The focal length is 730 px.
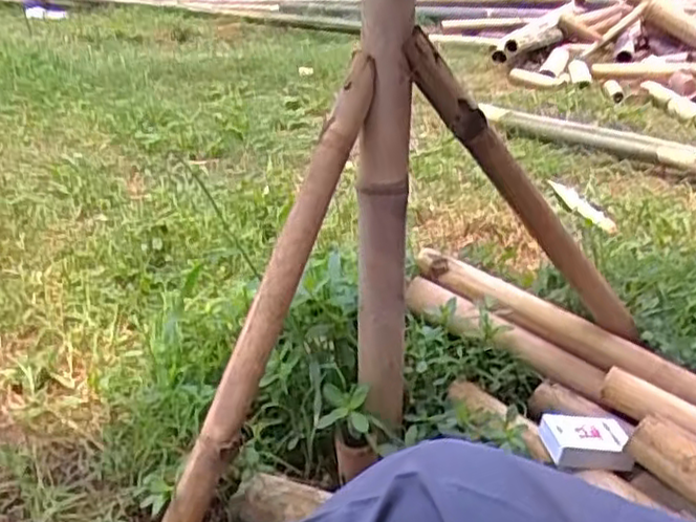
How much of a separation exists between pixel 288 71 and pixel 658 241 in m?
1.29

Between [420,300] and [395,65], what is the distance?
0.43m

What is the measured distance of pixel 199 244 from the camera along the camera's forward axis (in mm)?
1232

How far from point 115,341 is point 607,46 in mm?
1992

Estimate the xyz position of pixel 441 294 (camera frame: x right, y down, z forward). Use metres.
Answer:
(0.139, 0.049, 1.078)

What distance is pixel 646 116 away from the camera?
77.32 inches

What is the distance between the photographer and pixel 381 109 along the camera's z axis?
0.75 meters

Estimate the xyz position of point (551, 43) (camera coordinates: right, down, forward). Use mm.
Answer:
(684, -729, 2444)

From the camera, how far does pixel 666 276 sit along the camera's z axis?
1201mm

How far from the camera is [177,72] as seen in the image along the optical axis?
2.26 meters

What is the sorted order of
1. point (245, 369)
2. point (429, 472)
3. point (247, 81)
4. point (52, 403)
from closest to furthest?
point (429, 472) → point (245, 369) → point (52, 403) → point (247, 81)

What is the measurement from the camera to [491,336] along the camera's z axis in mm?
1014

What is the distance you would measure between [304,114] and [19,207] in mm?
805

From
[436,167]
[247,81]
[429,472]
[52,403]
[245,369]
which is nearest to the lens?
[429,472]

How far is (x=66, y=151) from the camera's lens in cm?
169.9

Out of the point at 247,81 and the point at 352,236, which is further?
the point at 247,81

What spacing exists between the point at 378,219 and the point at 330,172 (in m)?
0.08

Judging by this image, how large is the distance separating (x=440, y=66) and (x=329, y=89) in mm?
1458

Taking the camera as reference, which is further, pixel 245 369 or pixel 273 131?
pixel 273 131

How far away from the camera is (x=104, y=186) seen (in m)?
1.50

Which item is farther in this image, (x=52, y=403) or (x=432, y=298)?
(x=432, y=298)

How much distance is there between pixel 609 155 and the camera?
170.3 centimetres

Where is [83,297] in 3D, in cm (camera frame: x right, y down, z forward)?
(-40.4, 5.5, 111.2)
